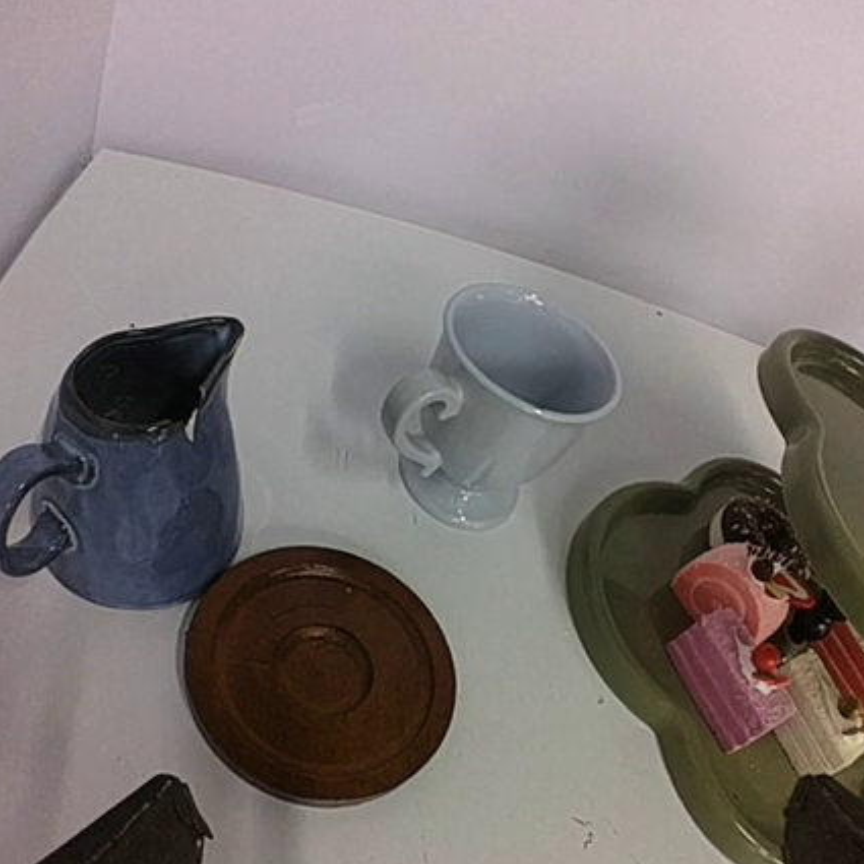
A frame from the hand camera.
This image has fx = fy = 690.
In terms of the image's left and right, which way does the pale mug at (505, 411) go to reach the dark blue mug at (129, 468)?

Left

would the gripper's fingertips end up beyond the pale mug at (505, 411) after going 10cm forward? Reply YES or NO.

NO

